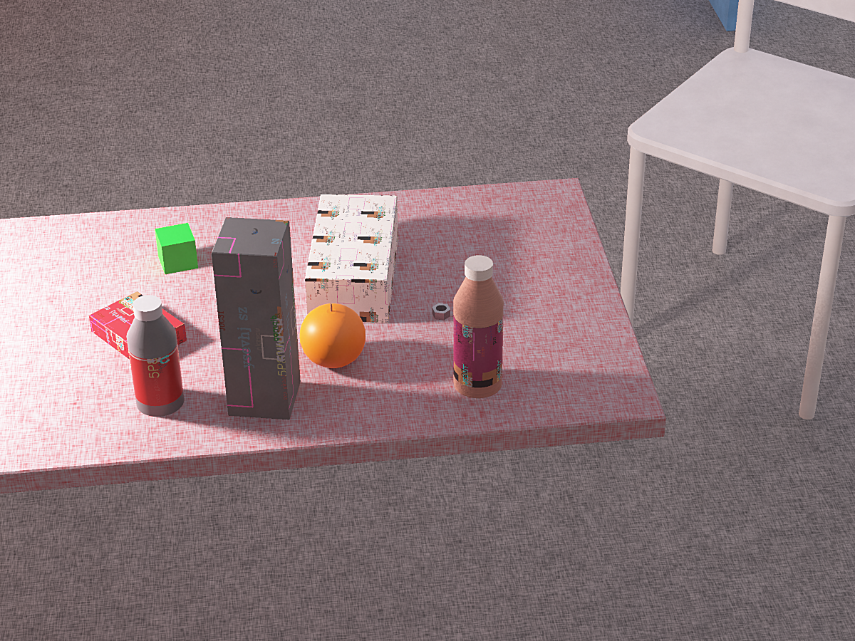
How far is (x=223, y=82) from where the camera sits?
4094 millimetres

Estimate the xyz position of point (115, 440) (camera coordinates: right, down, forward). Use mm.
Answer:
(-337, 130, 1833)

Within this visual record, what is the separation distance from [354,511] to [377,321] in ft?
3.034

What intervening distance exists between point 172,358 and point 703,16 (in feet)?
9.294

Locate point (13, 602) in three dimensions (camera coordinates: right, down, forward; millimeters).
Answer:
(-658, 450, 2700)

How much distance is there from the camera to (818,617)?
8.714 ft

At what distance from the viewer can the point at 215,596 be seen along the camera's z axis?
270.6 centimetres

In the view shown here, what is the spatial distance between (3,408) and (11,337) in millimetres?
133

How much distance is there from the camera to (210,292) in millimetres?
2055

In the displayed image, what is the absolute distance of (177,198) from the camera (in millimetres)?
3673

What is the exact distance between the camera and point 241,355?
1.812 metres

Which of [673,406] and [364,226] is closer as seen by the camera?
[364,226]

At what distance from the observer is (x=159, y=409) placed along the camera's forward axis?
185.9 cm

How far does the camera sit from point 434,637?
8.627 feet

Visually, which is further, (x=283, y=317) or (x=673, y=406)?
(x=673, y=406)

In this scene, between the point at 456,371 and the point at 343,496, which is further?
the point at 343,496

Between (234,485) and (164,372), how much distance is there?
1.112 meters
